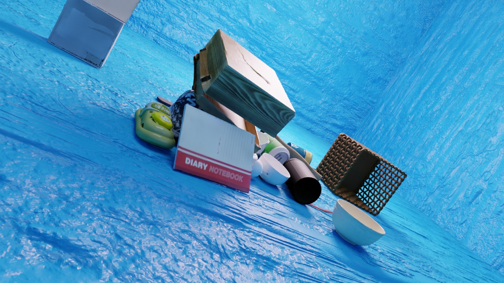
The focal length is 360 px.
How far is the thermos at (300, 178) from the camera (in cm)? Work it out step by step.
Edge pixels: (289, 159), (313, 202)
True size across the view ≈ 15.4 cm
Apparent size = sqrt((313 - 289)^2 + (202 - 159)^2) = 49 px
Depth = focal length * true size / apparent size = 360 * 15.4 / 49 = 113.1 cm
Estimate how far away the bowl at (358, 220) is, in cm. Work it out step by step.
Edge pixels: (335, 202), (384, 234)
True size across the view ≈ 15.9 cm
Apparent size = sqrt((384 - 335)^2 + (234 - 202)^2) = 59 px
Depth = focal length * true size / apparent size = 360 * 15.9 / 59 = 97.0 cm
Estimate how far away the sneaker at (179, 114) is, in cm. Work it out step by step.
Edge pixels: (192, 89), (176, 139)
True size across the view ≈ 14.2 cm
Apparent size = sqrt((192 - 176)^2 + (139 - 89)^2) = 52 px
Depth = focal length * true size / apparent size = 360 * 14.2 / 52 = 98.3 cm
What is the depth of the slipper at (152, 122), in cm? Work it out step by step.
Edge pixels: (156, 101), (156, 146)
True size across the view ≈ 10.3 cm
Apparent size = 146 - 101 = 45 px
Depth = focal length * true size / apparent size = 360 * 10.3 / 45 = 82.4 cm
